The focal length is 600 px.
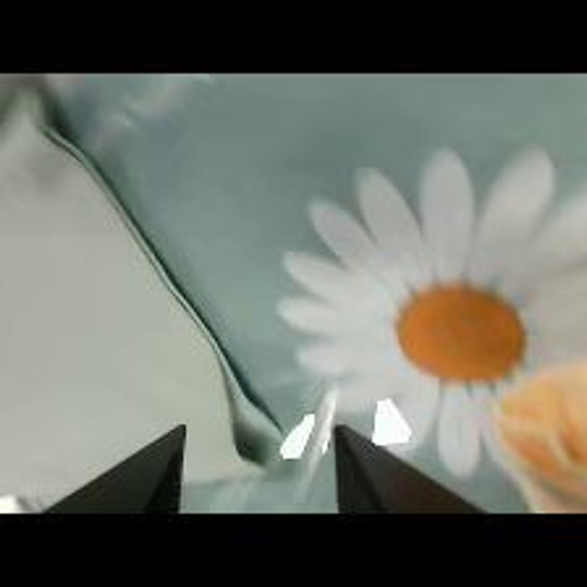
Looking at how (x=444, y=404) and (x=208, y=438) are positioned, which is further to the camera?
(x=208, y=438)

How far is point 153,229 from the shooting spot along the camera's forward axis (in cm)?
24.3

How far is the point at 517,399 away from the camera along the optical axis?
206mm

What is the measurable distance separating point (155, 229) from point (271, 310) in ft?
0.187

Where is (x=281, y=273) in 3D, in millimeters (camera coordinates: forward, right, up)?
(225, 10, 20)

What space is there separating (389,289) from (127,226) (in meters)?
0.112

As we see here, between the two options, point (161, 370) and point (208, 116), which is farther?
point (161, 370)

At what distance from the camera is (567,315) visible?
0.595 feet

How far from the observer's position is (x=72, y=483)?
1.316 ft

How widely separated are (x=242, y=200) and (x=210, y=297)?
4.9cm

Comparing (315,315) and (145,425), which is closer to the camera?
(315,315)

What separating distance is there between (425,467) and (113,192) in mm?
168

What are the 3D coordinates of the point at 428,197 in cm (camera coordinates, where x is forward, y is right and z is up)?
(18.2, 5.3, 3.9)

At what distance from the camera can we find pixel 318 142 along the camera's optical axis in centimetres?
19.1

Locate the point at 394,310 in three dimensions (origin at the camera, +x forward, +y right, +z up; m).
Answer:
(0.209, 0.049, 0.005)

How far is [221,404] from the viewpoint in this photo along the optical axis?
0.284 metres

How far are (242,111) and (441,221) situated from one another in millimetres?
73

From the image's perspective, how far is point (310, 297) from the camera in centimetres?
22.4

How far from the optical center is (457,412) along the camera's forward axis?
22.1 centimetres

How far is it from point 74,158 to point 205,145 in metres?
0.064

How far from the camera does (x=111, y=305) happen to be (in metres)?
0.283
